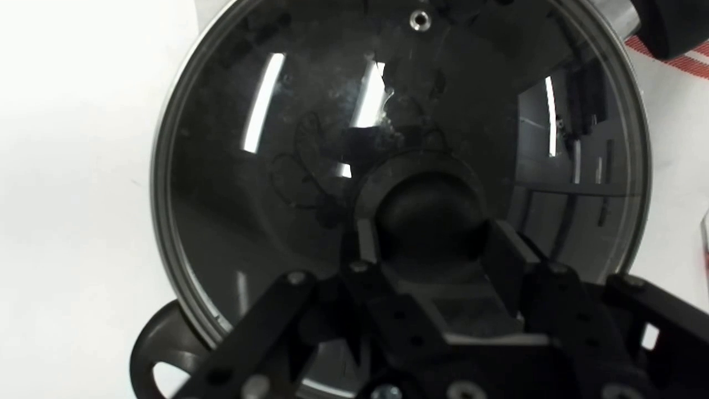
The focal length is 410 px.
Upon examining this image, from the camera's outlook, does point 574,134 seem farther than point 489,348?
Yes

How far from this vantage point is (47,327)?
334mm

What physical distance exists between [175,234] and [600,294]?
19.0 cm

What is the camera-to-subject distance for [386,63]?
0.199 meters

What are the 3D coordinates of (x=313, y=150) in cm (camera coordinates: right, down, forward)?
(-2.1, -2.6, 20.7)

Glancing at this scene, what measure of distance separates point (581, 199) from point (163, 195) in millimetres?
223

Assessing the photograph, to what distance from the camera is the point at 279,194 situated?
212 mm

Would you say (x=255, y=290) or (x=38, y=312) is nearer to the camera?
(x=255, y=290)

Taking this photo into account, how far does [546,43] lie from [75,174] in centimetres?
32.5

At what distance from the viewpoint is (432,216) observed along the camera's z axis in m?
0.164

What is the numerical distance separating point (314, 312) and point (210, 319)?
13.2cm

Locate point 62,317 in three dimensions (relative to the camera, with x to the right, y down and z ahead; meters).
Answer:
(-0.239, 0.095, 0.332)

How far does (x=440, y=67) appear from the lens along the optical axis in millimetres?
202

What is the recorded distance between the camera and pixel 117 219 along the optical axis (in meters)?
0.313

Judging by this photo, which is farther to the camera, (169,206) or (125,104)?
(125,104)

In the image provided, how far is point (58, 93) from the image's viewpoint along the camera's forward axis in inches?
11.30

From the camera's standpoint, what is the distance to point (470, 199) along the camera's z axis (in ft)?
0.545
